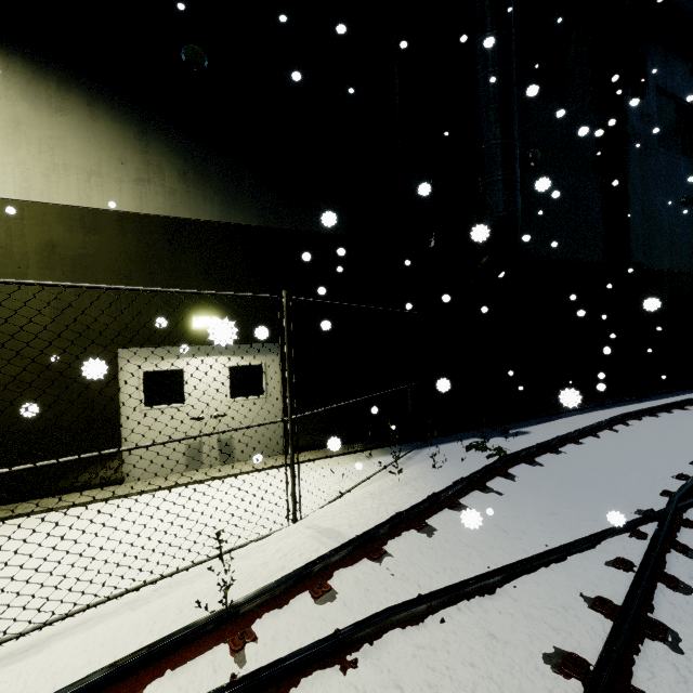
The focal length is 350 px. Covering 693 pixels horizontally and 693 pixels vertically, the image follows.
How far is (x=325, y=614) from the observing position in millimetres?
2846

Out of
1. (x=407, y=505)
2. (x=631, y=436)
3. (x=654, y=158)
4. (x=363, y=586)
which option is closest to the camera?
(x=363, y=586)

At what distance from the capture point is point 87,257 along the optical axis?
613cm

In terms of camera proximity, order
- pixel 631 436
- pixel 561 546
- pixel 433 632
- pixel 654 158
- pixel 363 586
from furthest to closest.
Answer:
pixel 654 158
pixel 631 436
pixel 561 546
pixel 363 586
pixel 433 632

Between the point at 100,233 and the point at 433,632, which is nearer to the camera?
the point at 433,632

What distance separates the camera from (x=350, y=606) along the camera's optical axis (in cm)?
294

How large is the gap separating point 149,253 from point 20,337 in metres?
2.46

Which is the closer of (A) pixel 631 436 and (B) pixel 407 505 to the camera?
(B) pixel 407 505

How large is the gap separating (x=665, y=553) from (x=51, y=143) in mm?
10143

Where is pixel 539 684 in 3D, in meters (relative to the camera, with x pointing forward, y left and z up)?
(2.20, -1.22, -2.14)

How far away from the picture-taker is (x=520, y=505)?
178 inches

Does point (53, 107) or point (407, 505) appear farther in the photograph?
point (53, 107)

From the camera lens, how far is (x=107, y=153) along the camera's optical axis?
6285mm

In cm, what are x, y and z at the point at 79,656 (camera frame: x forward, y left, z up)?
(260, 200, -233)

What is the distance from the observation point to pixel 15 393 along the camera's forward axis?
5.70 metres

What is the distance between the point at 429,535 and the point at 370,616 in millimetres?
1480

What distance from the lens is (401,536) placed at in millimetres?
3910

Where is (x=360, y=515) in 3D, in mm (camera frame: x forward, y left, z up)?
(4453, -174, -2178)

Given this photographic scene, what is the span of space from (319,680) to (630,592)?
242cm

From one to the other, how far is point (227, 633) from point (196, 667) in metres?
0.28

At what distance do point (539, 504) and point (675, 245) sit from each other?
1718 centimetres

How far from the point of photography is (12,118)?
573 cm

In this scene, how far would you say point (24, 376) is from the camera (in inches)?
226
